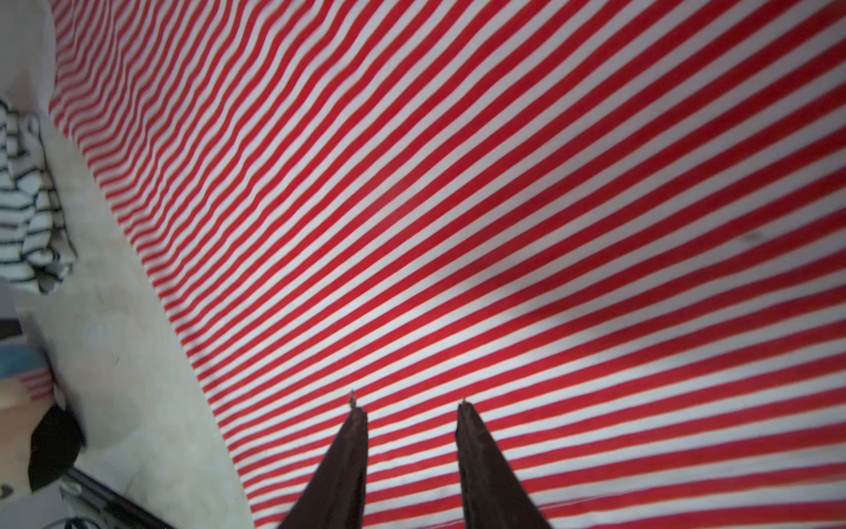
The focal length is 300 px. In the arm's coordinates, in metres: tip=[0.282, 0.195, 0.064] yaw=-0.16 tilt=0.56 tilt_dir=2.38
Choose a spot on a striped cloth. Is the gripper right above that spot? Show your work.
Striped cloth: pixel (518, 206)
Going straight down, the gripper lands at: (459, 349)
Error right in the image ≈ 0.023 m
Error up in the image ≈ 0.064 m
Image right, in the arm's axes = (cos(yaw), sin(yaw)) = (cos(-0.16), sin(-0.16)) = (0.987, -0.159)
Image up, in the arm's axes = (-sin(yaw), cos(yaw)) = (0.159, 0.987)
Move = error right * image right + error up * image up = 0.023 * (0.987, -0.159) + 0.064 * (0.159, 0.987) = (0.033, 0.060) m
Target = tip + move = (0.282, 0.195) + (0.033, 0.060) = (0.315, 0.255) m
Distance to move = sqrt(0.033^2 + 0.060^2) = 0.068 m
Lined up (within 0.02 m)? 0.068 >= 0.02, so no
